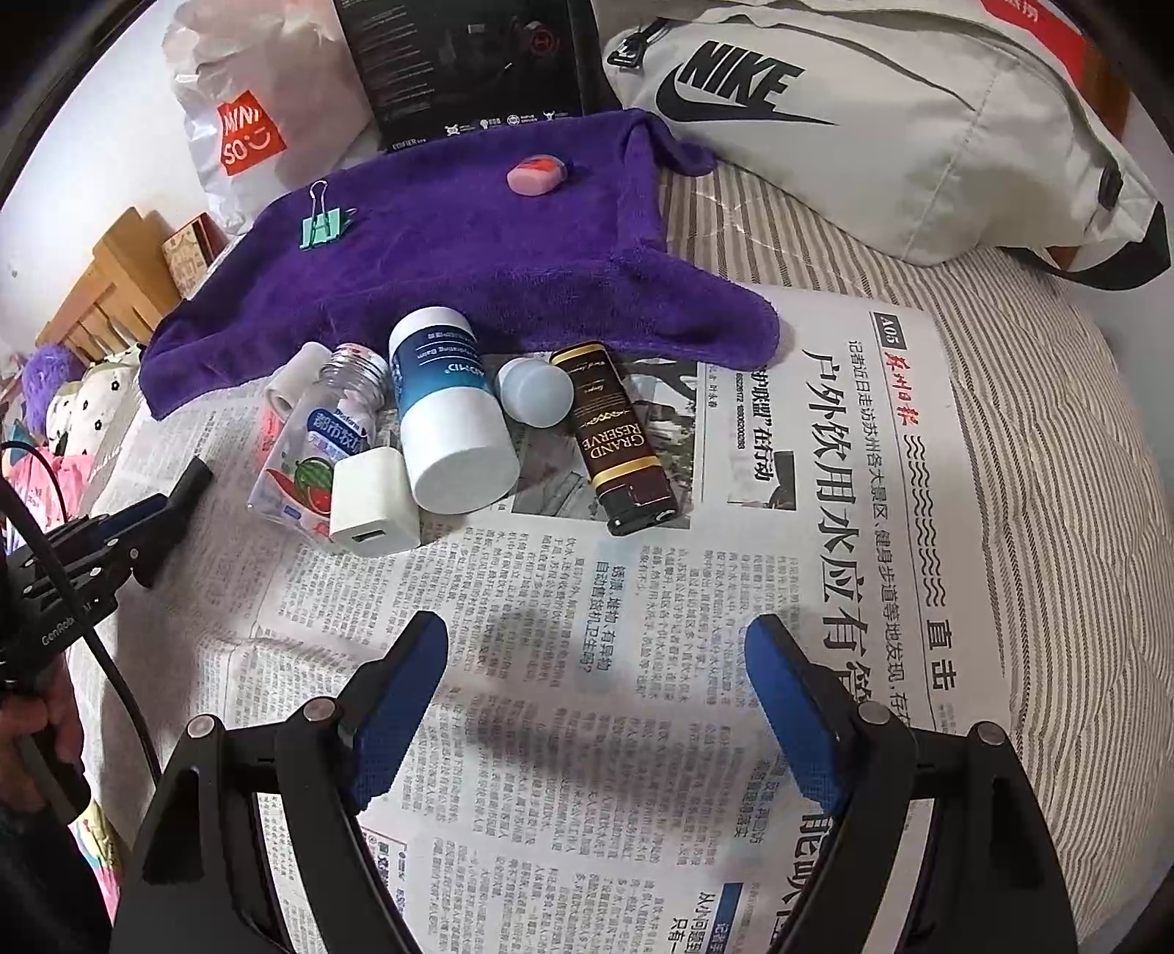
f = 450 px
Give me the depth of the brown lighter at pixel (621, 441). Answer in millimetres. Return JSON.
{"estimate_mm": 148}

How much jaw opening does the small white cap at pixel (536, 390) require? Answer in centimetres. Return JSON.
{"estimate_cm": 2.9}

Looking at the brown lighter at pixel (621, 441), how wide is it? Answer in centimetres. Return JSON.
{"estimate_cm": 2.2}

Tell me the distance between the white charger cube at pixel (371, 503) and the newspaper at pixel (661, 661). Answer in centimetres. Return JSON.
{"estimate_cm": 10.1}

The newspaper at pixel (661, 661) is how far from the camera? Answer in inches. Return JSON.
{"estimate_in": 4.9}

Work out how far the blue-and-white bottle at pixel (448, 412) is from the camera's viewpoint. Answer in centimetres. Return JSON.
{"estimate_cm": 13.2}

